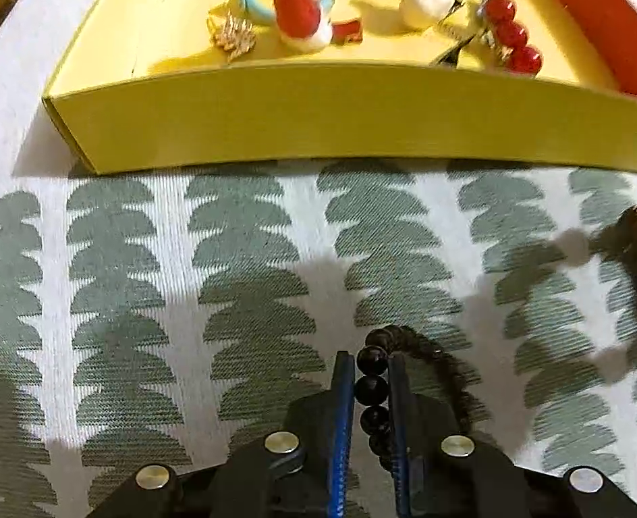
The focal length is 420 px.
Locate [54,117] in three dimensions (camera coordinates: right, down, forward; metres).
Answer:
(-0.111, -0.058, 0.141)

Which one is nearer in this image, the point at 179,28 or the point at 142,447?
the point at 142,447

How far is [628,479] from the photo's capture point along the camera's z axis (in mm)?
143

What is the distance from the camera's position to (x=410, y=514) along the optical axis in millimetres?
64

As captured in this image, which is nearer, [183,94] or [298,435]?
[298,435]

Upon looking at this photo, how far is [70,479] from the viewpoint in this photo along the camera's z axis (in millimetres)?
131

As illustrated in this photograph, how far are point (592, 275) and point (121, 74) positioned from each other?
269mm

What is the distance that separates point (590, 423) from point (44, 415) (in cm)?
24.6

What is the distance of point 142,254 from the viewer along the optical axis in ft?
0.57

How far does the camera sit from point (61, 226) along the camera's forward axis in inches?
6.83

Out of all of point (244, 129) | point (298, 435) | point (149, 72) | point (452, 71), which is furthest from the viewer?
point (149, 72)

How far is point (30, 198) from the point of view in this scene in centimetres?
17.6

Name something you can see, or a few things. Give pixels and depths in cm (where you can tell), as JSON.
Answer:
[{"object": "cloth", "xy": [161, 253], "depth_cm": 17.6}, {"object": "black bead bracelet", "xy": [372, 386]}, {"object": "gold brooch", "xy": [232, 35], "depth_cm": 20.8}, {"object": "Santa-hat clip", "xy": [296, 3], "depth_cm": 17.1}]

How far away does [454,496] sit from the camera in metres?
0.07

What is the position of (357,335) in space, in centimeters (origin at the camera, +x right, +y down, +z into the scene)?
(1.6, 3.2, 17.1)

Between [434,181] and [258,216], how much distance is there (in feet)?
0.28

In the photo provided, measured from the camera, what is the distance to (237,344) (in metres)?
0.17

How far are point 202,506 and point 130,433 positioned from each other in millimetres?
96
